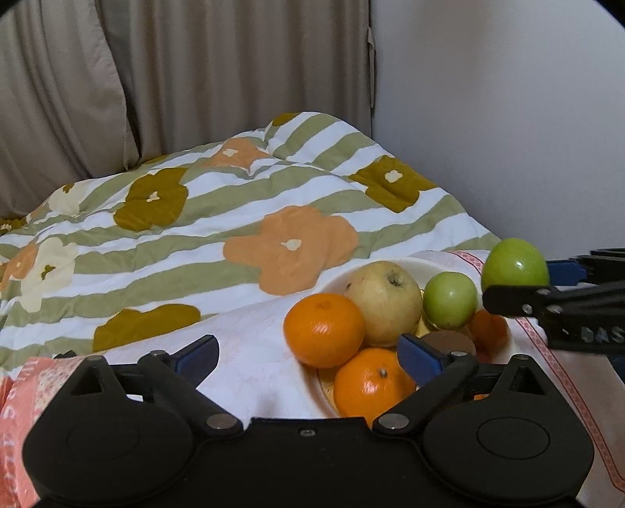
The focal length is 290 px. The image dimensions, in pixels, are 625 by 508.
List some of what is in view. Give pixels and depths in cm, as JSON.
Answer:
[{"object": "yellow apple", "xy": [385, 303], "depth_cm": 21.6}, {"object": "pink patterned cloth", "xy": [250, 351], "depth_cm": 25.6}, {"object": "wall", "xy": [508, 117], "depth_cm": 58.1}, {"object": "orange", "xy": [324, 330], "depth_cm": 19.3}, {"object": "small green apple", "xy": [449, 299], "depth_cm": 23.1}, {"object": "kiwi", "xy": [453, 342], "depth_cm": 18.5}]

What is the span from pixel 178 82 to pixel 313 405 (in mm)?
1156

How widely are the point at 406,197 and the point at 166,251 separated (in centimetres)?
59.9

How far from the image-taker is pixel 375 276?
225 mm

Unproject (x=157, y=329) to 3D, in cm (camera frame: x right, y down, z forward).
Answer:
(-27.4, 10.6, 47.3)

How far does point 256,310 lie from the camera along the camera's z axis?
0.31 m

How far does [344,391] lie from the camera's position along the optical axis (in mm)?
185

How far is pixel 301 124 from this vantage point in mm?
909

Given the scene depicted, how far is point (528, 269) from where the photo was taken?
0.474 ft

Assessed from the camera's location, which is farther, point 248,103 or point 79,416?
point 248,103

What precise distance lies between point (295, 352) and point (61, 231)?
922mm

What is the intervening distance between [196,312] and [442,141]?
36.96 inches

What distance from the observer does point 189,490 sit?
0.128 feet

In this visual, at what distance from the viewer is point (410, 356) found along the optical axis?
0.411ft

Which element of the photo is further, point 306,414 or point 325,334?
point 306,414

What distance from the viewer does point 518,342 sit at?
24.4 centimetres

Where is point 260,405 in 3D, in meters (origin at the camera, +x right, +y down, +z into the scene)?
(-0.039, 0.111, 0.220)

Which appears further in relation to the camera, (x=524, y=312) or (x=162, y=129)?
(x=162, y=129)
